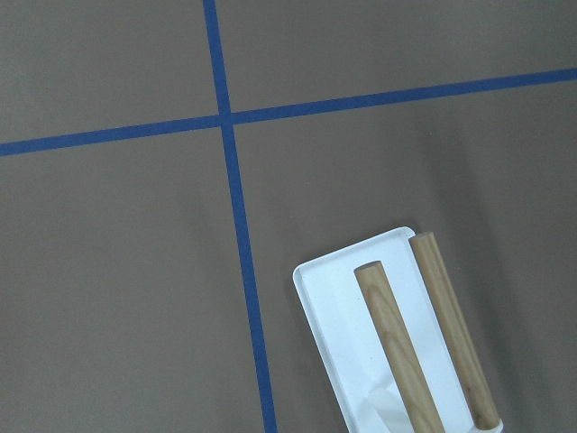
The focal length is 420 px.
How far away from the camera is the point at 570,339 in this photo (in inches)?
13.77

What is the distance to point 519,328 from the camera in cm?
34.8

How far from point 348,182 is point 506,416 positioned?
233 mm

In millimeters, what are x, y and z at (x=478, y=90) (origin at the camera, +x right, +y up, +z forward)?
(159, 108, 353)

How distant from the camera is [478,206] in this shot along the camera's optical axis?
1.148 feet

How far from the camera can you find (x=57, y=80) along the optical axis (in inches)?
13.22

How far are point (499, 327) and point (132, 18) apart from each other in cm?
39.4

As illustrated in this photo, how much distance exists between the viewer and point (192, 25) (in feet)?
1.123

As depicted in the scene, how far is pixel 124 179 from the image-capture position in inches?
13.23

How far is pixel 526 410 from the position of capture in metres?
0.346

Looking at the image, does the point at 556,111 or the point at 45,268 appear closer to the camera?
the point at 45,268

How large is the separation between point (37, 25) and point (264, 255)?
0.856 ft

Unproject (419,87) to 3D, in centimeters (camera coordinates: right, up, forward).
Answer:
(10.9, 10.9, 35.0)

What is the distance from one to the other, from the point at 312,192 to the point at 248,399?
0.174m

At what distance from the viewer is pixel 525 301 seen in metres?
0.349

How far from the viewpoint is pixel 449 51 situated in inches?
13.88

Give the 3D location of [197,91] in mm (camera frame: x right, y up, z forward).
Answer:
(-74, 104, 341)

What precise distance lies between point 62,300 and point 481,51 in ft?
1.311

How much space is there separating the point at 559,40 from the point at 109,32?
37.8 cm
